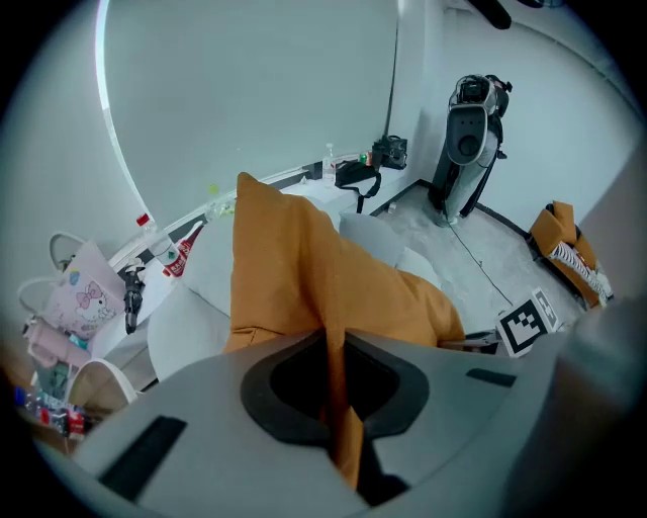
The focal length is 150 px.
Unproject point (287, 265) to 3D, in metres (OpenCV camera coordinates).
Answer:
(-0.032, 0.009, 0.125)

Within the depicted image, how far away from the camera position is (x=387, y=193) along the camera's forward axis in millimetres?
1217

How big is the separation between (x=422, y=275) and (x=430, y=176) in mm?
2152

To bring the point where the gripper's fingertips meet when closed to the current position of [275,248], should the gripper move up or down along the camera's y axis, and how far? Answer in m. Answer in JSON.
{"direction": "up", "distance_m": 0.059}

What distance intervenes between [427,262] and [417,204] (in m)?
1.313

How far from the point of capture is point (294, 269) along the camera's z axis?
126mm

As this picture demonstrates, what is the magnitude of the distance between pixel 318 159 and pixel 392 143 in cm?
76.3

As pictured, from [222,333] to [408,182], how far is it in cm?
206.0

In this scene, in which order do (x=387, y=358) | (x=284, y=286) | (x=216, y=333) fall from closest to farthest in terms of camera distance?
1. (x=387, y=358)
2. (x=284, y=286)
3. (x=216, y=333)

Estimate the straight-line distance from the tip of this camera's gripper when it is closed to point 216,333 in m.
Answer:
0.309

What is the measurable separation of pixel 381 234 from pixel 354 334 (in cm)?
43.6

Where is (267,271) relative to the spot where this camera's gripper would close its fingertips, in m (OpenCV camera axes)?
(-0.056, -0.039, 0.011)

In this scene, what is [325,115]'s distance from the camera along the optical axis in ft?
2.055

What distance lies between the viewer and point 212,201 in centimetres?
36.9

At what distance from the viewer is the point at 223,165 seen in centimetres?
44.0

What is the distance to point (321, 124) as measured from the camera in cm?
64.8

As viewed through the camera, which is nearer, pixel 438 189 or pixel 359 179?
pixel 359 179

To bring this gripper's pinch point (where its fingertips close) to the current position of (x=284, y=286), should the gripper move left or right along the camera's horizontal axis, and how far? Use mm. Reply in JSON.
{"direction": "left", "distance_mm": 41}

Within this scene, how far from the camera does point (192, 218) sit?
447mm

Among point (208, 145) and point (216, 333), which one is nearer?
point (216, 333)

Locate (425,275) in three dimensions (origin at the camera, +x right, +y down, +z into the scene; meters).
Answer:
(0.337, 0.071, 0.463)

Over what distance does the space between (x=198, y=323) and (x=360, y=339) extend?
0.339 m

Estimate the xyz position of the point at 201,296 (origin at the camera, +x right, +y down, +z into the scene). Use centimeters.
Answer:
(-28.1, 9.5, 28.3)

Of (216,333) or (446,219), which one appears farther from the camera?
(446,219)

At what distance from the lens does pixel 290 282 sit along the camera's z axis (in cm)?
12.2

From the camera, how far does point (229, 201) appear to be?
0.396 metres

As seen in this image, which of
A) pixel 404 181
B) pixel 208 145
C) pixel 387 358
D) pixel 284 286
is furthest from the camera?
pixel 404 181
